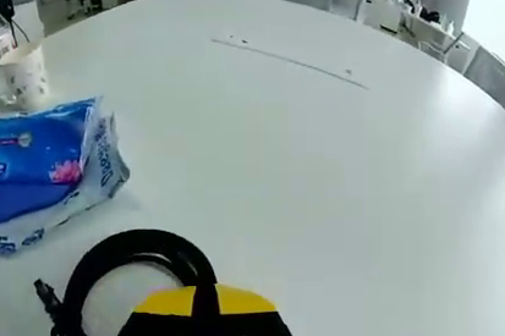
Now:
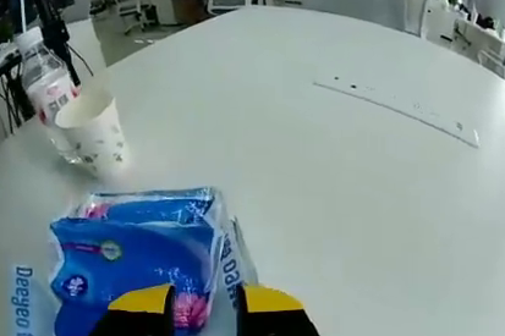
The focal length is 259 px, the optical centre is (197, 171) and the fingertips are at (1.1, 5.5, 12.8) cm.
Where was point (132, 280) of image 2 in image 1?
[38, 160]
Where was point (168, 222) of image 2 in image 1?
[64, 113]
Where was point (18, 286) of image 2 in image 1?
out of view
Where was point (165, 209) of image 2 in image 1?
[65, 109]
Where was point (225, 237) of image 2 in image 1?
[101, 121]
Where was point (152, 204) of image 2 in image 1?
[57, 110]
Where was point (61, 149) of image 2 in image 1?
[1, 92]
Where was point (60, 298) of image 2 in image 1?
out of view
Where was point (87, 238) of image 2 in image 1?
[10, 133]
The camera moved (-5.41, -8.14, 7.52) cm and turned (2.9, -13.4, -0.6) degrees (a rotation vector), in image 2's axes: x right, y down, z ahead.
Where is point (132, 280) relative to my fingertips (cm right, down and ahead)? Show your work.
In image 1: (38, 160)
Lens distortion: too large to triangulate
Estimated depth: about 16.9 cm
Right of the camera: about -4.6 cm
Down from the camera: about 7.8 cm
Offset = (right, down, depth) - fingertips = (-4.6, 7.8, 16.9) - (1.1, 5.5, 12.8) = (-5.7, 2.3, 4.1) cm
Between the fingers? no
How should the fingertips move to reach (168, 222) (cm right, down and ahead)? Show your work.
In image 1: (64, 113)
Lens distortion: too large to triangulate
Estimated depth: about 17.8 cm
Right of the camera = (x - centre x) * depth / focal length = (168 - 197) * 17.8 / 259 = -2.0 cm
Down from the camera = (y - centre y) * depth / focal length = (222 - 171) * 17.8 / 259 = 3.5 cm
Offset = (right, down, depth) - fingertips = (-2.0, 3.5, 17.8) - (1.1, 5.5, 12.8) = (-3.1, -2.0, 5.0) cm
Between the fingers? no
